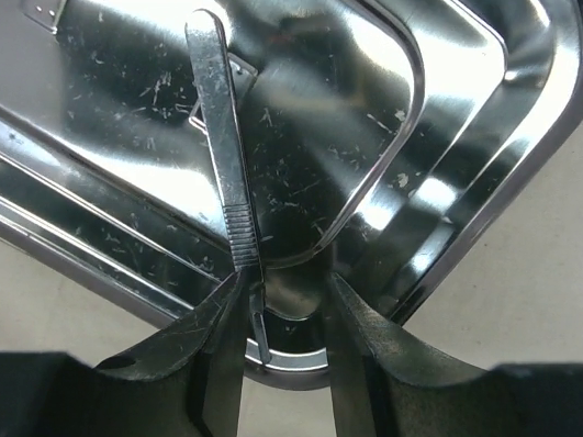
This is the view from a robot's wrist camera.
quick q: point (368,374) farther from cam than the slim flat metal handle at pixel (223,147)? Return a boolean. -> false
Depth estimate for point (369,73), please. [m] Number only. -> 0.135
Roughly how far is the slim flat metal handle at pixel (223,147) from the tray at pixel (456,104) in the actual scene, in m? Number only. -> 0.075
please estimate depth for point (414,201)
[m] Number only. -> 0.147
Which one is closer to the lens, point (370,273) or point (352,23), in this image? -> point (352,23)
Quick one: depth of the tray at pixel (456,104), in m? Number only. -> 0.136
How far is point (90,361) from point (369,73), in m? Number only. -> 0.158
